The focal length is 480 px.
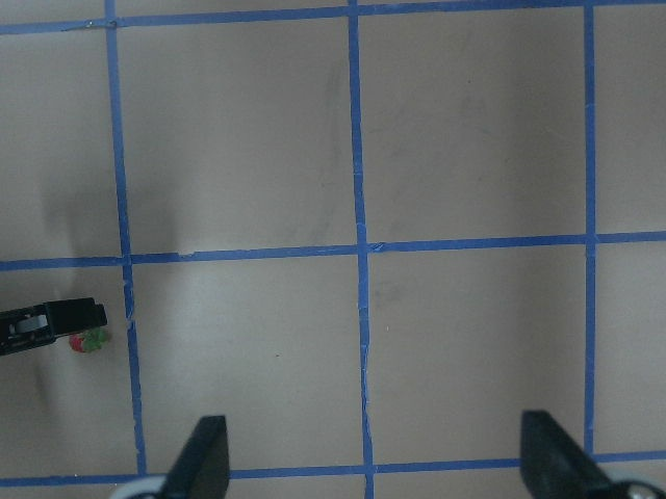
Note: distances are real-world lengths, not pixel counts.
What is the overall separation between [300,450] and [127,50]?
1.478 feet

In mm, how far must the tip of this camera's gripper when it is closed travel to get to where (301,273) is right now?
347

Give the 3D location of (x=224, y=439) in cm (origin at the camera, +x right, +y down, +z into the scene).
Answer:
(-3.2, 5.5, 14.2)

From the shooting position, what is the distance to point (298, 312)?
19.94 inches

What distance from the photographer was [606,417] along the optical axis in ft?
1.700

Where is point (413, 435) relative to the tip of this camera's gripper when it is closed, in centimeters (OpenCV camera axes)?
(7.3, 14.0, 35.9)

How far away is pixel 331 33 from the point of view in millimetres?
479

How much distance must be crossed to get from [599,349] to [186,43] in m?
0.531

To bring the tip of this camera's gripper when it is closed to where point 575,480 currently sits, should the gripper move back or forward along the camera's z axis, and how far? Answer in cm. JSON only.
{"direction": "back", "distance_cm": 4.9}

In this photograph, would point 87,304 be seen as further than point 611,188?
No

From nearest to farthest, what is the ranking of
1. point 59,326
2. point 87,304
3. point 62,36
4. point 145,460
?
point 59,326 → point 87,304 → point 62,36 → point 145,460

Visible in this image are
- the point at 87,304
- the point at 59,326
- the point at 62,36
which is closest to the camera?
the point at 59,326

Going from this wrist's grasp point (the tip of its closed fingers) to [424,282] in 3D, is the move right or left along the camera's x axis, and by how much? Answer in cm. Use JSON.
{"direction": "right", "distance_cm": 8.1}

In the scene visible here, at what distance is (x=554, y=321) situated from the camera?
50.8cm

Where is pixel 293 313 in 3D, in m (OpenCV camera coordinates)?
(-0.042, 0.065, 0.506)

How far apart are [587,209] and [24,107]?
58.2cm

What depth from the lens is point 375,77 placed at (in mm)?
484

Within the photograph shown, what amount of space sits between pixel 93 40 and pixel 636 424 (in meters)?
0.693

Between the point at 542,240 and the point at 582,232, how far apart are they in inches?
1.64

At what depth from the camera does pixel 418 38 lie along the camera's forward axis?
18.90 inches

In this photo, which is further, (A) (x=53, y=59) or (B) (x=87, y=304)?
(A) (x=53, y=59)

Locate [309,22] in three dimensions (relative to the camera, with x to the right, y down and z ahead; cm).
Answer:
(-2.5, -22.7, 47.8)

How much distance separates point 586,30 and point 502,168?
15.9 cm

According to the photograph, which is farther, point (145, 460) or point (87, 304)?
point (145, 460)

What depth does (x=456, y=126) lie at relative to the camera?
489 mm

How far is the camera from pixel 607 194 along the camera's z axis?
0.496m

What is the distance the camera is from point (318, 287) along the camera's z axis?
19.84 inches
